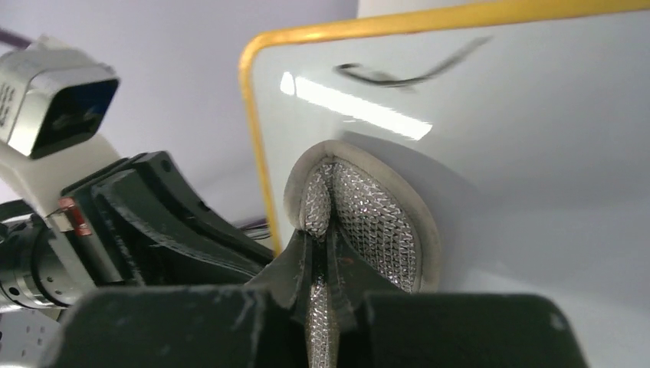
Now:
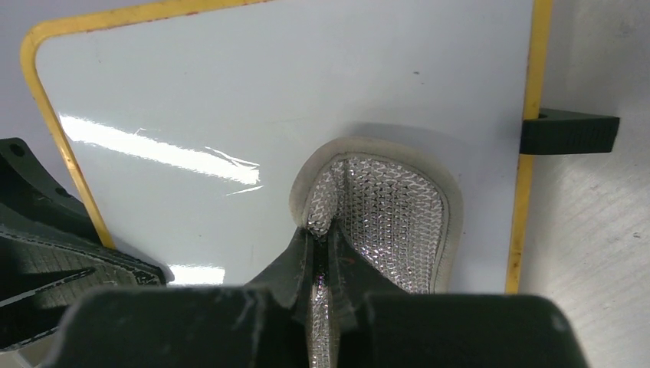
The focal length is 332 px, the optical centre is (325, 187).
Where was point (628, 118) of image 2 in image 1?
out of view
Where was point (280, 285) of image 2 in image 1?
on the gripper
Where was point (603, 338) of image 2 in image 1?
out of view
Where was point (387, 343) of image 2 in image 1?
on the gripper
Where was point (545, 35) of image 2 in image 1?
out of view
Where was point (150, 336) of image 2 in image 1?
on the gripper
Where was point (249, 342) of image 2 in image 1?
on the gripper
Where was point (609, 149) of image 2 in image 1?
out of view
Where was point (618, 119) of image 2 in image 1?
out of view
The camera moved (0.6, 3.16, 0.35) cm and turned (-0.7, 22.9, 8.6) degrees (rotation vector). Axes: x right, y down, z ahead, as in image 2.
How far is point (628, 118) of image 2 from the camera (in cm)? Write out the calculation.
Same point in image 1: out of view, so can't triangulate
Depth by eye: about 12.4 cm
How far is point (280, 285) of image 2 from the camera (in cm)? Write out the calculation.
Same point in image 1: it moves with the camera, so can't triangulate
Depth by eye: about 8.0 cm
